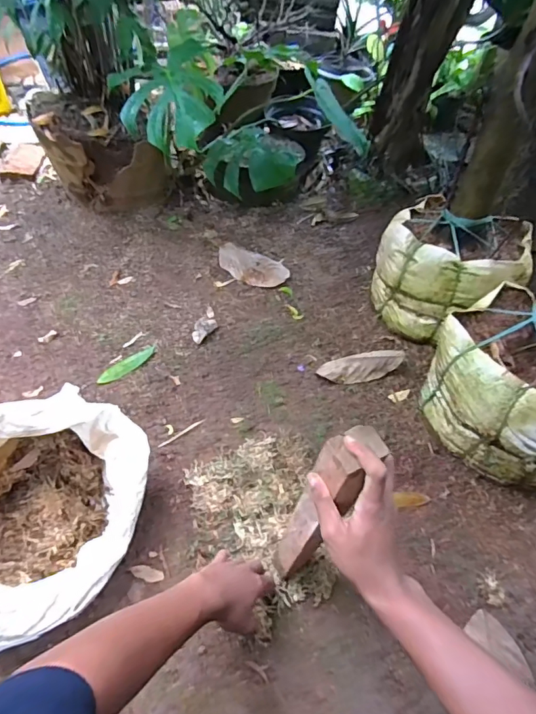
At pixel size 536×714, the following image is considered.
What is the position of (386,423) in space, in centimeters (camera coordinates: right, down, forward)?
(23.2, 12.9, 93.5)

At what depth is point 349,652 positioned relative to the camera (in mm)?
676

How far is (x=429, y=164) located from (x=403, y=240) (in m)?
0.782

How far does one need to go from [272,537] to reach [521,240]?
833mm

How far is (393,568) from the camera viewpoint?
45.9 centimetres

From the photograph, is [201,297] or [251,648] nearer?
[251,648]

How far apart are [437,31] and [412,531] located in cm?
127.3

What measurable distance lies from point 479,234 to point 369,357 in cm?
35.9

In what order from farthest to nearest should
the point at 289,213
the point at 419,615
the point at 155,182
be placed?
the point at 289,213
the point at 155,182
the point at 419,615

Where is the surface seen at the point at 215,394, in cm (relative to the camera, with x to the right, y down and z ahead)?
(-11.0, 7.6, 95.8)

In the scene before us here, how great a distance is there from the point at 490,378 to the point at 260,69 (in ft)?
4.149

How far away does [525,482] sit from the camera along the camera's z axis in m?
0.825

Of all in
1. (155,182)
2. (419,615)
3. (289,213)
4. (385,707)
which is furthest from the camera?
(289,213)

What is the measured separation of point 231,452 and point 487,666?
533mm

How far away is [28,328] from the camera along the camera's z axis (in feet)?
3.402

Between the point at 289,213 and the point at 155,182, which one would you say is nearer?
the point at 155,182

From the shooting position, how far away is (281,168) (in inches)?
44.92

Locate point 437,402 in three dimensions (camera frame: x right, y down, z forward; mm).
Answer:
(313, 82, 882)

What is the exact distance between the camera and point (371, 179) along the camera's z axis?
5.007 ft

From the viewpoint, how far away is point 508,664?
68.3 centimetres

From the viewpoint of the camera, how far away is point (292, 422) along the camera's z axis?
930 millimetres

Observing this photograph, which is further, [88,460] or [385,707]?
[88,460]

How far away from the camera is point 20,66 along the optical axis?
6.374ft
